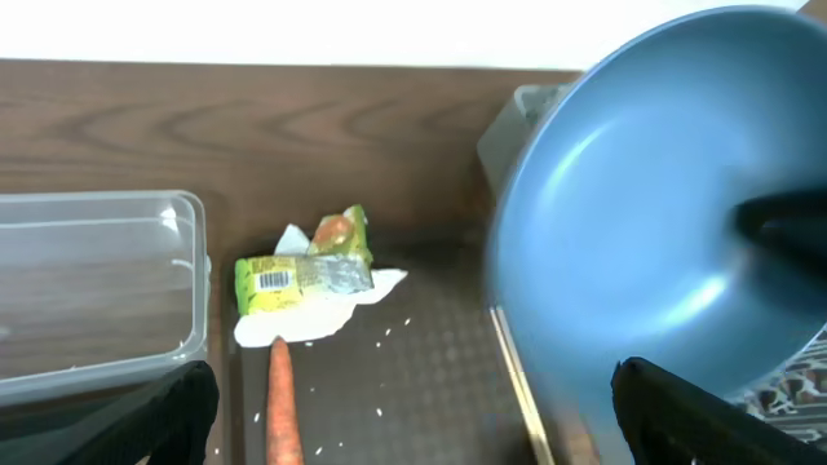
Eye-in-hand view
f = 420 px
**Question:** Left or right: which lateral move takes the gripper away from the yellow-green wrapper located at (304,279)?
**Answer:** Right

**Question:** Quick one: is the white tissue located at (323,320) right or left of the gripper in the frame?
**Answer:** Left

**Question:** Can you confirm whether the carrot located at (281,407) is to the right of the gripper?
**Answer:** No

**Question:** If the robot picked up the white tissue located at (323,320), which way would it have to carry it in the image to reach the carrot located at (281,407), down or up?
**Answer:** Down

